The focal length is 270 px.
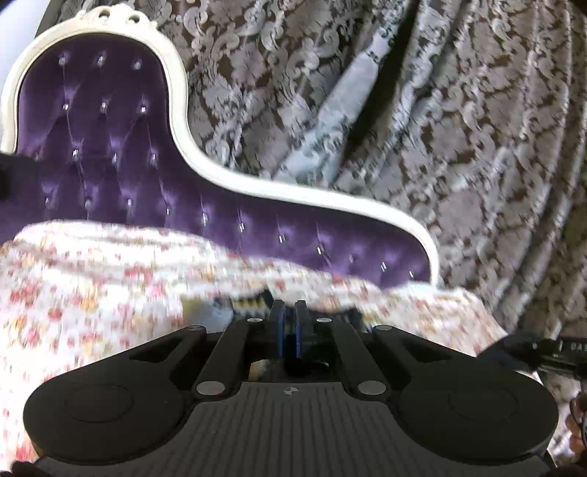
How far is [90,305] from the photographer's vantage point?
295 millimetres

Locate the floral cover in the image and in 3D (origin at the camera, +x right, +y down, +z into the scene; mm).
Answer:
[92, 286], at (-284, 58, 316)

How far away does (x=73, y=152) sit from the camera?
0.432m

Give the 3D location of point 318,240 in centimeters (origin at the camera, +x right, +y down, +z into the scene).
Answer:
(6.7, -1.3, 63.7)

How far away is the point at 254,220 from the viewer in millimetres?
621

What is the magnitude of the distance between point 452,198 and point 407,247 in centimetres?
19.6

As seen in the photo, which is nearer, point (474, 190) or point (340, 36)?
point (340, 36)

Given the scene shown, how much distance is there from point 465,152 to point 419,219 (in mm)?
238

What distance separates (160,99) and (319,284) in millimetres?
557

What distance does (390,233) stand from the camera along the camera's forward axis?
665mm

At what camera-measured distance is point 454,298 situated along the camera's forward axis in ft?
2.295

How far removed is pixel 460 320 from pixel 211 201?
2.299 feet

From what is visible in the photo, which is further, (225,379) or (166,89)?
(166,89)

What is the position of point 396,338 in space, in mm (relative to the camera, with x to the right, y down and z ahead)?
(37, 32, 86)

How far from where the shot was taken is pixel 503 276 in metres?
0.674

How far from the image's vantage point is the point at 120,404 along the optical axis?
0.155 ft

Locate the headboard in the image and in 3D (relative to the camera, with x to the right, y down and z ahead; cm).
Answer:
[110,154], at (-39.8, -20.3, 48.8)

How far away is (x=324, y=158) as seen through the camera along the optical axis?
1.961 feet

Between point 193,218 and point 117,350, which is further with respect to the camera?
point 193,218
